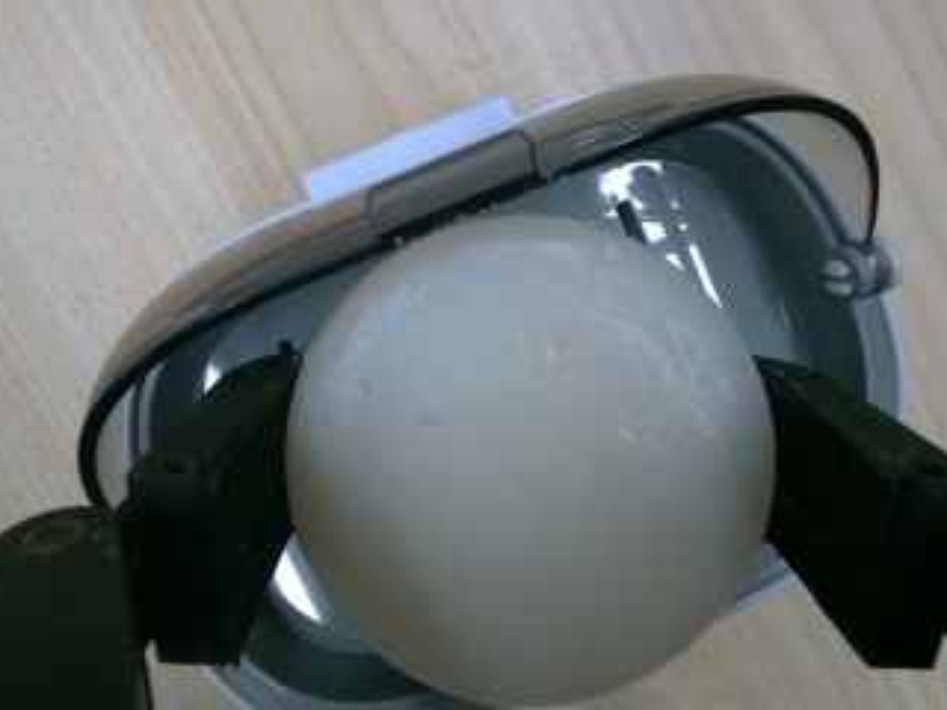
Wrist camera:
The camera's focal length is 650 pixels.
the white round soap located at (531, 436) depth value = 7.5 cm.
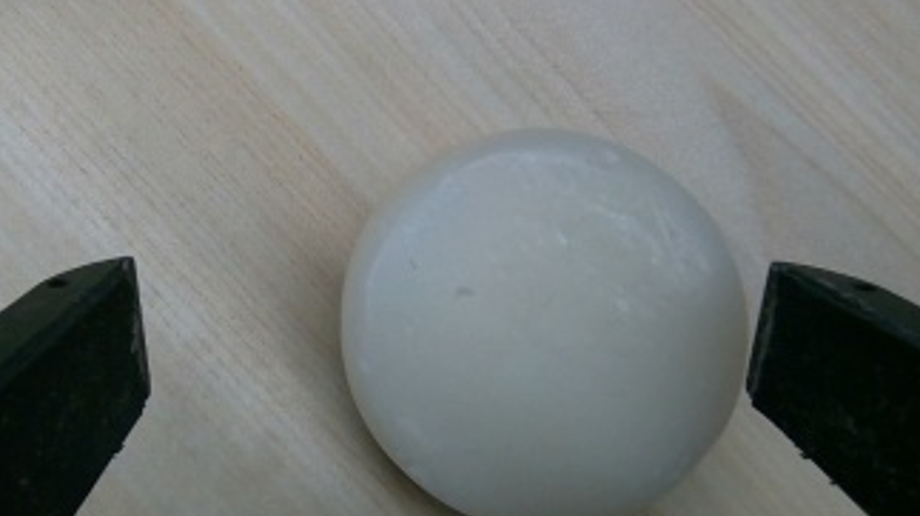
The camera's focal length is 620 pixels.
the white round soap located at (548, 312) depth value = 9.3 cm.
